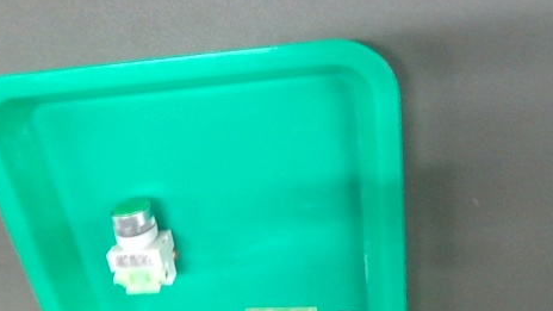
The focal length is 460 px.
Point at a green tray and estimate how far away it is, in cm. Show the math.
Position in the image: (262, 151)
Edges: (10, 236), (402, 196)
Apparent size = sqrt((402 - 10)**2 + (236 - 196)**2) = 394 px
Actual size ~ 26.2 cm
Depth = focal length * actual size / apparent size = 460 * 26.2 / 394 = 30.6 cm
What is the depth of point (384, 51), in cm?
28.3
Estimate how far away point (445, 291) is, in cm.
35.4
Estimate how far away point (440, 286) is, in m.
0.352
